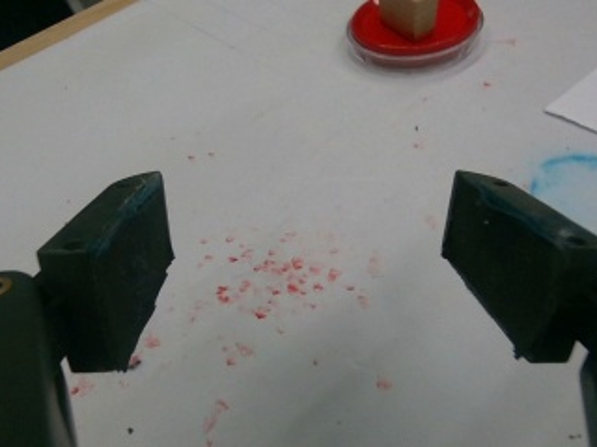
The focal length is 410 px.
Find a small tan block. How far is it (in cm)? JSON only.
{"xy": [411, 23], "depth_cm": 22.7}
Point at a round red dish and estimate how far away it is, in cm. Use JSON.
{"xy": [381, 47], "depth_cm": 23.2}
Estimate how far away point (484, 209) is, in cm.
9.3
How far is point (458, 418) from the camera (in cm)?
12.8
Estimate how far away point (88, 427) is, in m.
0.146
